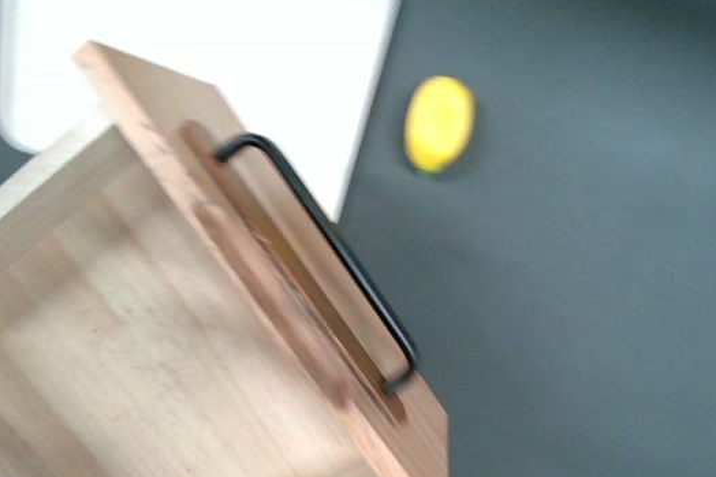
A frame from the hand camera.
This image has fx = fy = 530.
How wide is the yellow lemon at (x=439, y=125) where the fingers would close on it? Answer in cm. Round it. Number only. 6
